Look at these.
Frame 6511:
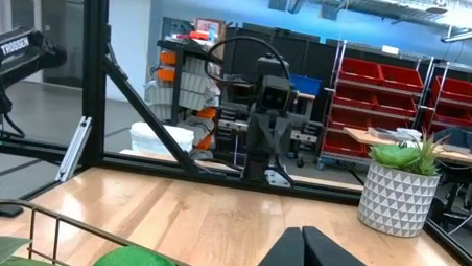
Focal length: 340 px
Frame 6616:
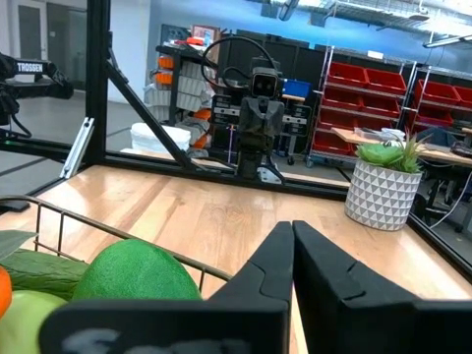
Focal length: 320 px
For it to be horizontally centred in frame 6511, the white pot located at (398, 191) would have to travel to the left.
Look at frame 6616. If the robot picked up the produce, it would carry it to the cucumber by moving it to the left in the frame.
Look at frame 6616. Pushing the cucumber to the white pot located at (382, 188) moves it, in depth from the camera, farther
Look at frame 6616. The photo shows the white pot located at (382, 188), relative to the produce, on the right.
